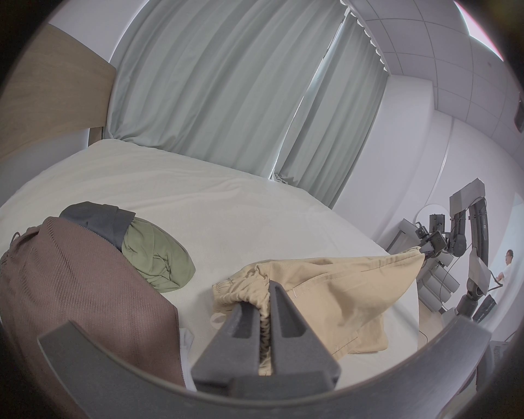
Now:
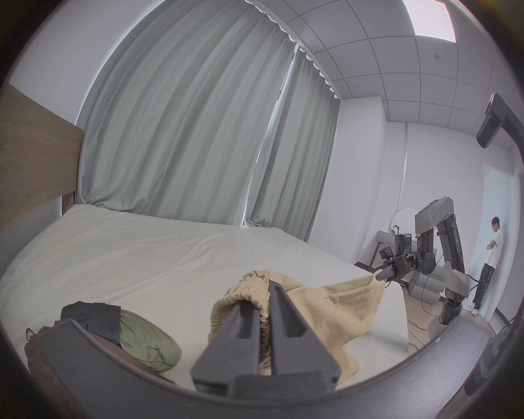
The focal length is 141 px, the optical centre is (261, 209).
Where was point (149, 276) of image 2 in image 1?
[173, 196]
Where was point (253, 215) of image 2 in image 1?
[282, 170]
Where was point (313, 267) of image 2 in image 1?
[337, 229]
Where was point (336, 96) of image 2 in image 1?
[385, 69]
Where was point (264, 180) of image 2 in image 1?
[299, 137]
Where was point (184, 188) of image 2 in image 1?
[216, 130]
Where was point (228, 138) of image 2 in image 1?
[268, 86]
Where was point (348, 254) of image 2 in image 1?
[369, 231]
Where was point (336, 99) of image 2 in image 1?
[385, 71]
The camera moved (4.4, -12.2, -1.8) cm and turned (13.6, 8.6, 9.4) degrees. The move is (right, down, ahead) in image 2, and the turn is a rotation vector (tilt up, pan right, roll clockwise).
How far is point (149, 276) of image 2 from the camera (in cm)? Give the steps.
Match in image 1: (173, 196)
Lens distortion: too large to triangulate
Depth by eye ≈ 35.6 cm
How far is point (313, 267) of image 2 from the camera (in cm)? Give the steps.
Match in image 1: (337, 229)
Lens distortion: too large to triangulate
Depth by eye ≈ 83.4 cm
